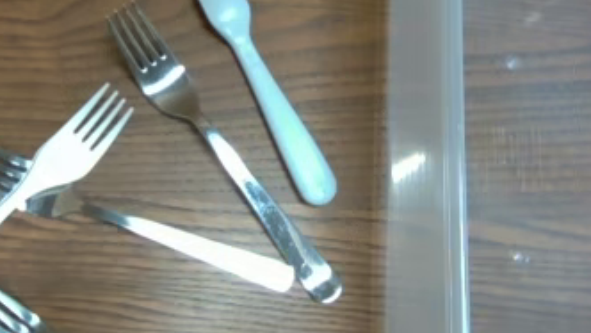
Seen from the camera, the spot at pixel column 339, row 308 lies at a depth of 12.2 inches.
Along the camera's viewing axis, the spot at pixel column 566, row 129 is 14.7 inches out.
In the real scene, the spot at pixel column 339, row 308 and the spot at pixel column 330, row 287 are separated by 0.5 inches, point to point.
From the lens, the spot at pixel column 330, row 287 is about 12.2 inches away.
From where the picture was taken, the spot at pixel column 294, row 235 is about 12.3 inches away.
The spot at pixel column 294, row 235 lies at a distance from the spot at pixel column 278, row 84 of about 3.4 inches.
